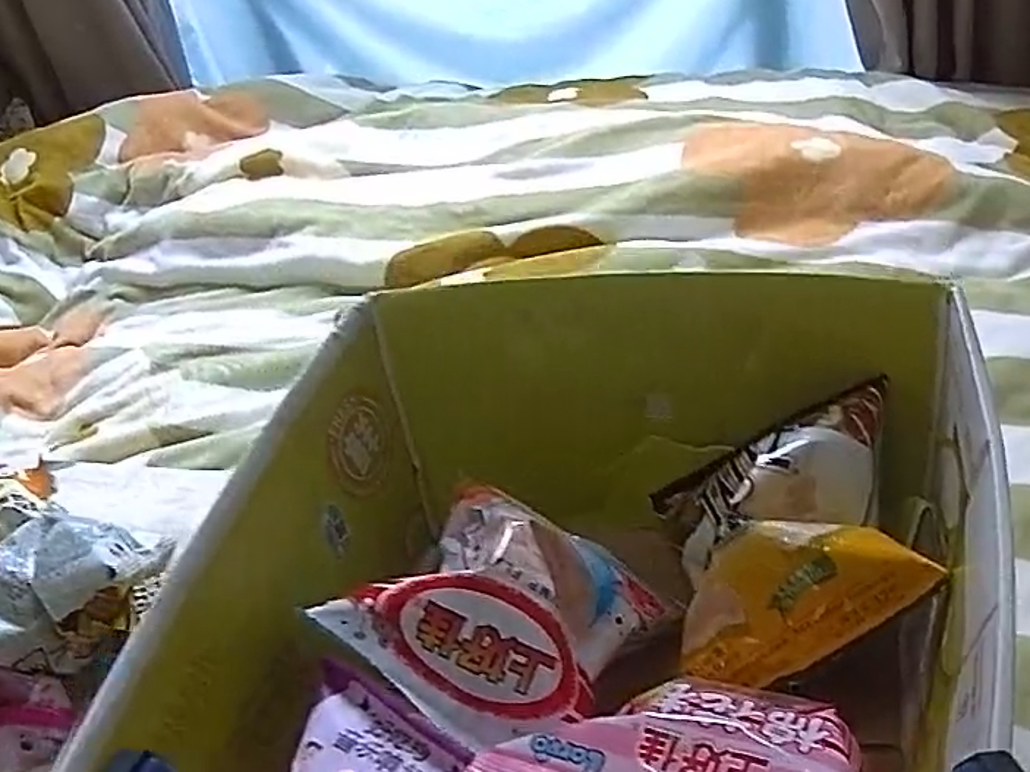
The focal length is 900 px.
The tall green cardboard box located at (539, 388) stays where it is. Does the yellow chip bag located at (784, 594) need to be moved left or right to reach it?
left
Tell me if the tall green cardboard box located at (539, 388) is up or down from the yellow chip bag located at (784, 594) in this photo.
up
